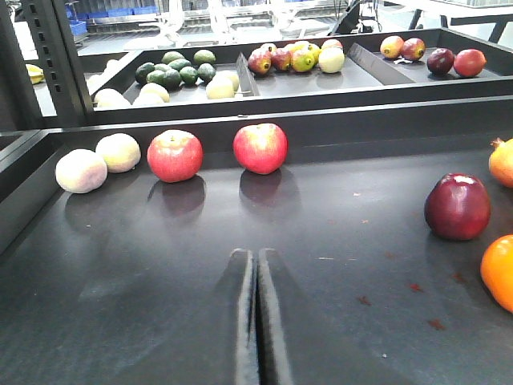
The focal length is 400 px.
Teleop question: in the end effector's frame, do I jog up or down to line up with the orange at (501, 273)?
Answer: The gripper should go down.
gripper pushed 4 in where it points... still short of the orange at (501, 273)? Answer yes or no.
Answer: Yes
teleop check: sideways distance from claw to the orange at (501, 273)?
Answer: Looks like 25.5 cm right.
